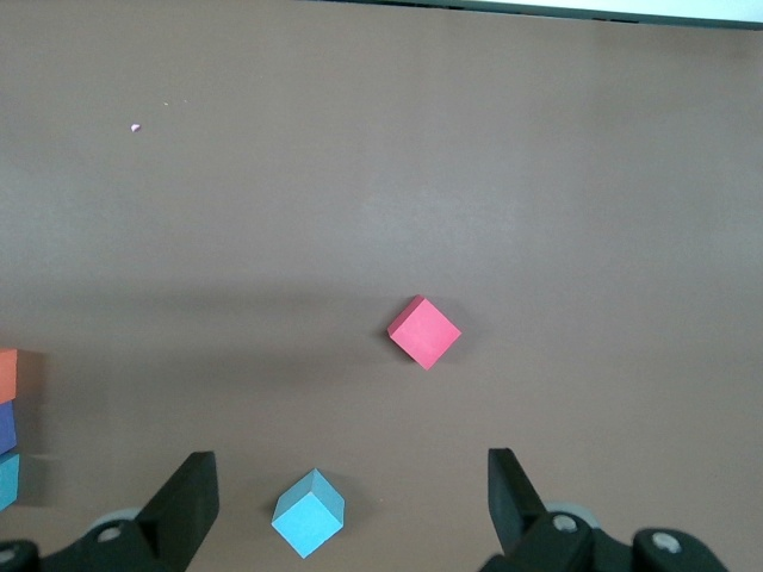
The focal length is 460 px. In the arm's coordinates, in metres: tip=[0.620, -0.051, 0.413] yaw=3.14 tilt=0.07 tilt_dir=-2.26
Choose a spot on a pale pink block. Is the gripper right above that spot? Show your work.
Pale pink block: pixel (420, 330)
Spot straight below the gripper: (358, 315)
Offset right in the image: about 0.071 m
Offset up in the image: about -0.012 m
Image right, in the arm's axes = (cos(yaw), sin(yaw)) = (cos(3.14), sin(3.14)) = (-1.000, 0.002)
Image up, in the arm's axes = (-sin(yaw), cos(yaw)) = (-0.002, -1.000)
Move = offset right * image right + offset up * image up = 0.071 * (-1.000, 0.002) + (-0.012) * (-0.002, -1.000) = (-0.071, 0.012) m
Goal = tip + move = (0.620, -0.051) + (-0.071, 0.012) = (0.549, -0.039) m
Length of the move = sqrt((-0.071)^2 + 0.012^2) = 0.072 m
Lined up (within 0.02 m)? 0.072 >= 0.02, so no
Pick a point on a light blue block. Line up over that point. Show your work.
Light blue block: pixel (308, 517)
Spot straight below the gripper: (358, 315)
Offset right in the image: about -0.062 m
Offset up in the image: about -0.229 m
Image right, in the arm's axes = (cos(yaw), sin(yaw)) = (cos(3.14), sin(3.14)) = (-1.000, 0.002)
Image up, in the arm's axes = (-sin(yaw), cos(yaw)) = (-0.002, -1.000)
Move = offset right * image right + offset up * image up = -0.062 * (-1.000, 0.002) + (-0.229) * (-0.002, -1.000) = (0.062, 0.229) m
Goal = tip + move = (0.620, -0.051) + (0.062, 0.229) = (0.682, 0.178) m
Length of the move = sqrt(0.062^2 + 0.229^2) = 0.237 m
Lined up to begin with (within 0.02 m)? 0.237 >= 0.02, so no
